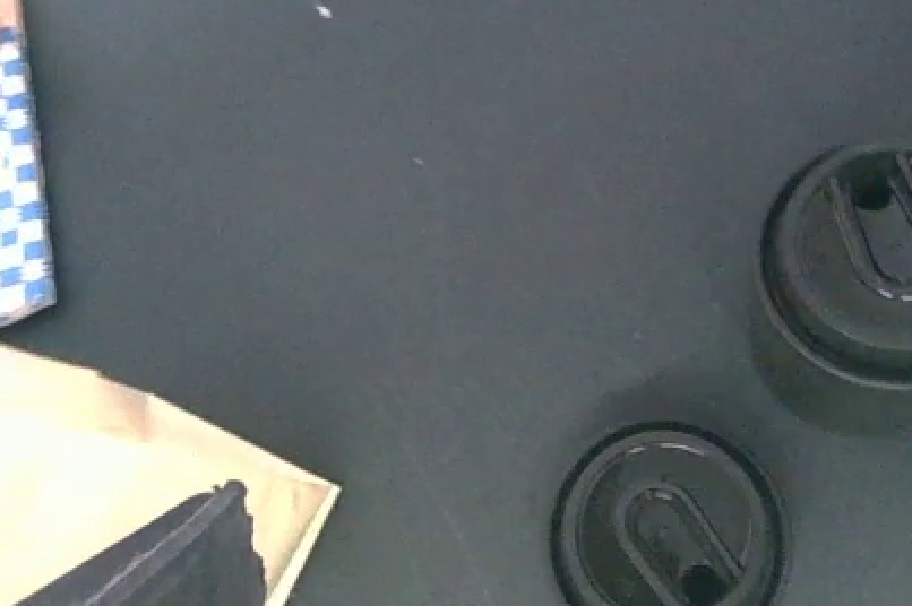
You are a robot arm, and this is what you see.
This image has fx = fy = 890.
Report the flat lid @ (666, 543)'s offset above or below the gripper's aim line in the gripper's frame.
Down 6.3 inches.
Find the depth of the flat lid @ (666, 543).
12.1 inches.
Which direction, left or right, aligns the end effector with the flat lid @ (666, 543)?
Right.
